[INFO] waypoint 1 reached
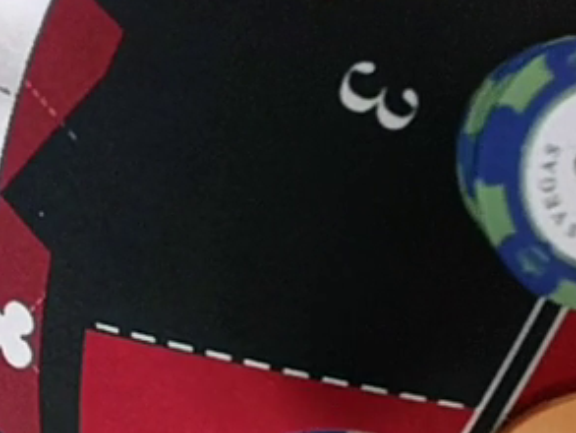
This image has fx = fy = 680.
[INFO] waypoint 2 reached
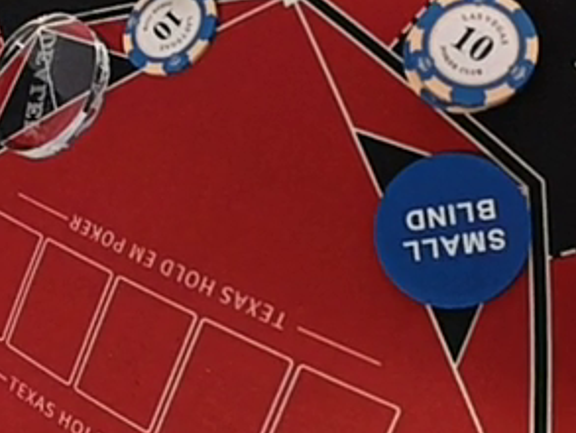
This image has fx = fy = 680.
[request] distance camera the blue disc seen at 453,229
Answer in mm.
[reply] 203 mm.
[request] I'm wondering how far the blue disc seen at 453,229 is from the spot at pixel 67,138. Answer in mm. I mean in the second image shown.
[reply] 149 mm.
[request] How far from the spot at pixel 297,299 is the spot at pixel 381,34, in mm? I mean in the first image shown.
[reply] 50 mm.
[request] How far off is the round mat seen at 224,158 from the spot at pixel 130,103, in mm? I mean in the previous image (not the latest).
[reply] 21 mm.
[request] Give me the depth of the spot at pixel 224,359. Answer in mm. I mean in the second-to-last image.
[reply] 129 mm.
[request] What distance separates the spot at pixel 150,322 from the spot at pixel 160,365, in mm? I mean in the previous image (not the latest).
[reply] 9 mm.
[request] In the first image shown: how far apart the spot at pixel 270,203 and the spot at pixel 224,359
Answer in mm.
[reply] 32 mm.
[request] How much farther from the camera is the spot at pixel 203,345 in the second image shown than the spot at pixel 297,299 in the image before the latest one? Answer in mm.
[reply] 99 mm.
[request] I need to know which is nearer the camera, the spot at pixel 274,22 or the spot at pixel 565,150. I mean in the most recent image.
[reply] The spot at pixel 565,150.
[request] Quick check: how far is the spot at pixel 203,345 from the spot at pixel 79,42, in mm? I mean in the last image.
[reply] 132 mm.
